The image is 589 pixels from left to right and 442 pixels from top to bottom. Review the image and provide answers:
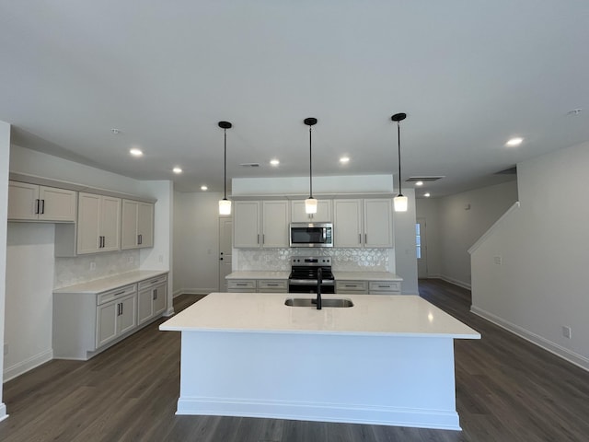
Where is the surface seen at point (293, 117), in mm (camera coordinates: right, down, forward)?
(-12, -925, 2299)

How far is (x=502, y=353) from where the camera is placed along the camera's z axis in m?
3.36

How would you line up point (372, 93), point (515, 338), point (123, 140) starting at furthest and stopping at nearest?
point (515, 338) > point (123, 140) > point (372, 93)

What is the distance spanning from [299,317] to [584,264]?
135 inches

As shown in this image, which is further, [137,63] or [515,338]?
[515,338]

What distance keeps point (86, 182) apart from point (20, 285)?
1.57 metres

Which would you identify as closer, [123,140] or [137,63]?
[137,63]

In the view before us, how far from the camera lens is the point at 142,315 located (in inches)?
163

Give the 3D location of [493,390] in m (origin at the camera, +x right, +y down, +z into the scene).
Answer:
(1.99, 1.70, 2.58)

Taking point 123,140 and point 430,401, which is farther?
point 123,140

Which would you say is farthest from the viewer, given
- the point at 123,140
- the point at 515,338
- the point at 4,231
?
the point at 515,338

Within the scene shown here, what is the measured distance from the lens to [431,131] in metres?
2.62

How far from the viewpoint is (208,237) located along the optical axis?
654cm

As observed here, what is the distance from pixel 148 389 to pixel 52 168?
9.89 ft

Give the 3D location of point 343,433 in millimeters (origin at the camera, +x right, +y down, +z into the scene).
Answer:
(395, 1700, 2062)

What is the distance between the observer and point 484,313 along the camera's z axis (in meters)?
4.69

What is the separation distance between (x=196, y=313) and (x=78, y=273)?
2631 millimetres

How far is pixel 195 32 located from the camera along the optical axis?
4.34 feet

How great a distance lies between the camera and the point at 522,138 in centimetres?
285

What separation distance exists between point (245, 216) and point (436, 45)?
366 centimetres

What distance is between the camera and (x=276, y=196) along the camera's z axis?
14.5 feet

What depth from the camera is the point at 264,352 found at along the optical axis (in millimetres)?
2289

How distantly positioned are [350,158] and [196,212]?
4.51 meters
